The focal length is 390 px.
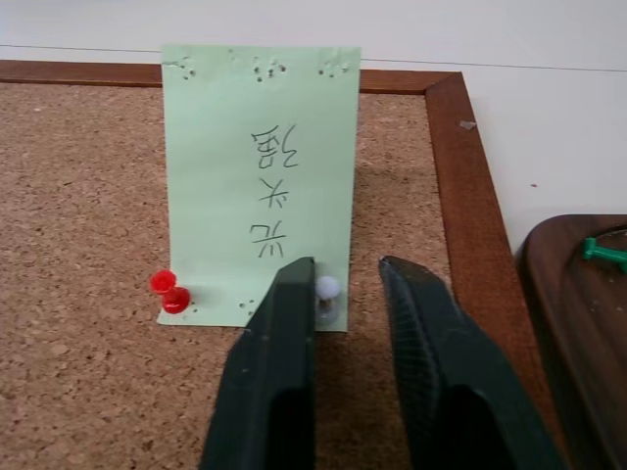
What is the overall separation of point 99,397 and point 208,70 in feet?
0.268

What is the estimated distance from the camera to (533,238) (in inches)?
4.61

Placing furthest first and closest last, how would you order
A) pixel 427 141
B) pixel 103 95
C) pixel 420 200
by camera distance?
1. pixel 103 95
2. pixel 427 141
3. pixel 420 200

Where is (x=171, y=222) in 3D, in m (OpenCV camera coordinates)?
(-0.037, -0.004, 0.105)

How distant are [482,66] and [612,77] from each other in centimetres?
6.6

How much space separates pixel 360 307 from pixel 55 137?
0.463 feet

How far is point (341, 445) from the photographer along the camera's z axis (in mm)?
82

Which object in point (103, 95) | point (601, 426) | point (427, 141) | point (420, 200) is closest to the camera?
point (601, 426)

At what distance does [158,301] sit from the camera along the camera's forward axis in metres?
0.106

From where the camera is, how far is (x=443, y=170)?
0.442 feet

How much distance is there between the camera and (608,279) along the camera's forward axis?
0.110 metres

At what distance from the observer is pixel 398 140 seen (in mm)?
149

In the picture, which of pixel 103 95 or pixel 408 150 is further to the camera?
pixel 103 95

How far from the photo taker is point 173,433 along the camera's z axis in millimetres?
84

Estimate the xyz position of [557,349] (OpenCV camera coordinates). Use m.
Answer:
(0.063, 0.028, 0.095)

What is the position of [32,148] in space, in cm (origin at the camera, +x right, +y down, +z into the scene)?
(-11.0, -3.6, 15.1)

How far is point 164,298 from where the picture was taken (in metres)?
0.101

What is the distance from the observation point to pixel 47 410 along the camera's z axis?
0.088m

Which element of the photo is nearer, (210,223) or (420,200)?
(210,223)

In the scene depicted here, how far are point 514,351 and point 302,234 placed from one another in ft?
0.197

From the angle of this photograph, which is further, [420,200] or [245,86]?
[420,200]

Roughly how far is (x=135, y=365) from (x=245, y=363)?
4.6 cm
